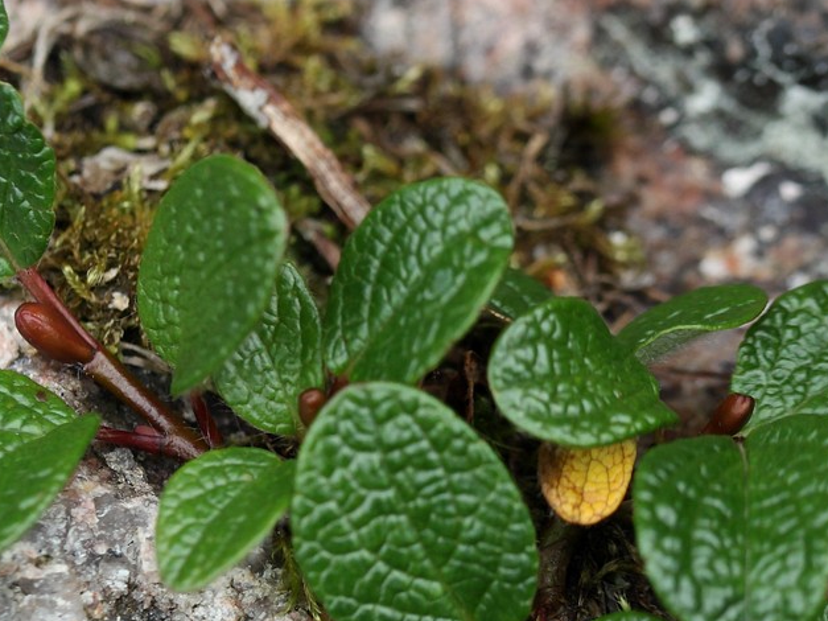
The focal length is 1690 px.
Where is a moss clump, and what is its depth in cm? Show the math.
Location: (341, 87)
Edges: (31, 105), (605, 161)
Apparent span = √((605 - 31)² + (161 - 105)²) = 577 px
True span ≈ 6.1 cm
Distance = focal length × true span / apparent span = 1690 × 6.1 / 577 = 17.9 cm
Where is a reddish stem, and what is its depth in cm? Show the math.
Location: (116, 378)
Edges: (20, 271), (190, 460)
Apparent span = √((190 - 20)² + (460 - 271)²) = 254 px
True span ≈ 2.2 cm
Distance = focal length × true span / apparent span = 1690 × 2.2 / 254 = 14.6 cm
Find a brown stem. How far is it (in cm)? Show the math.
Location: (288, 131)
Edges: (211, 41), (363, 216)
Apparent span = √((363 - 211)² + (216 - 41)²) = 232 px
True span ≈ 2.3 cm
Distance = focal length × true span / apparent span = 1690 × 2.3 / 232 = 16.8 cm
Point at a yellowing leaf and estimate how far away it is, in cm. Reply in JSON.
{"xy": [585, 480], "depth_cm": 14.5}
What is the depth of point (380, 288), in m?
0.140
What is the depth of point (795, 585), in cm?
12.6
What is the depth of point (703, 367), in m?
0.169
